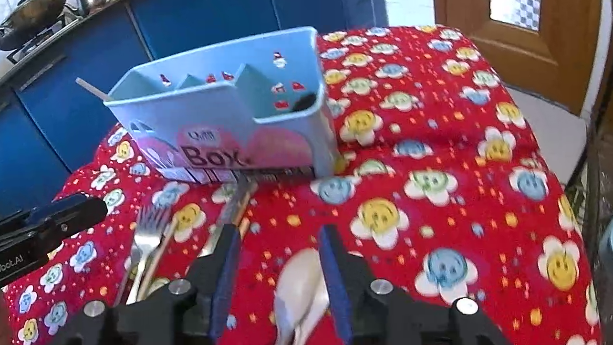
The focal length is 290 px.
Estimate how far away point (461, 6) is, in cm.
106.5
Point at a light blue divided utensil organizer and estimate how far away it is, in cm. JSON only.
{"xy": [228, 97], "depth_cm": 19.0}
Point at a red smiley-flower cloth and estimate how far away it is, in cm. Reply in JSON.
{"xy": [445, 193], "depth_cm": 18.7}
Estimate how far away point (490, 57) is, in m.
1.097
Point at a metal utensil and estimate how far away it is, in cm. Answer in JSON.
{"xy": [153, 219], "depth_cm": 25.0}
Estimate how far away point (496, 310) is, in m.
0.116
